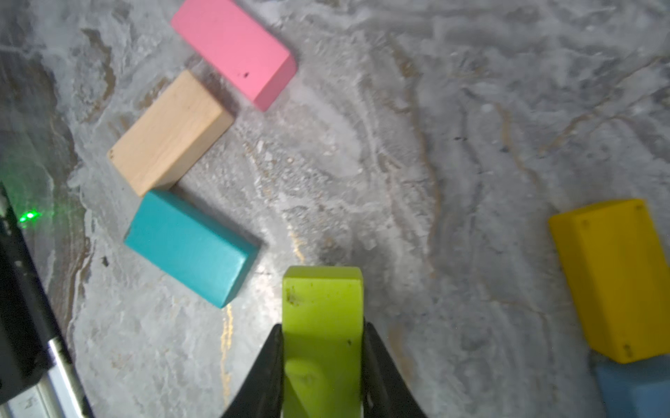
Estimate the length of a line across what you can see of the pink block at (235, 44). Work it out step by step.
Actual span ≈ 2.9 cm
Edge pixels: (214, 67), (257, 21)
Apparent span = √((257 - 214)² + (67 - 21)²) = 63 px
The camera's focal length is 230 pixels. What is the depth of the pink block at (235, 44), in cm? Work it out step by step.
Depth = focal length × actual span / apparent span = 230 × 2.9 / 63 = 10.6 cm
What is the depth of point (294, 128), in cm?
12.2
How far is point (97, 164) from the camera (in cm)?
12.9
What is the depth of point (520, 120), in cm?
11.5
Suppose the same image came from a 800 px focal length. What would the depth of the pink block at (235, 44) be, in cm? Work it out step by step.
Depth = focal length × actual span / apparent span = 800 × 2.9 / 63 = 36.8 cm
